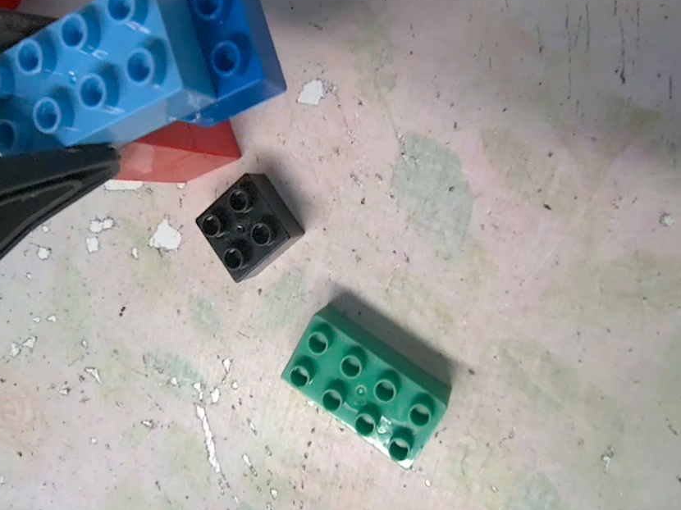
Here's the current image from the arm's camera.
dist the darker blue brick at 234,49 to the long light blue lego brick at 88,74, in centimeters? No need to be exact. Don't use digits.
Four centimetres.
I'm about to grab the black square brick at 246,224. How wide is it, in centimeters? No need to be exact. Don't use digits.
Four centimetres.
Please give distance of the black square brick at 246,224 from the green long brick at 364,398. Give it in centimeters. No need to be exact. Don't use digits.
Eight centimetres.
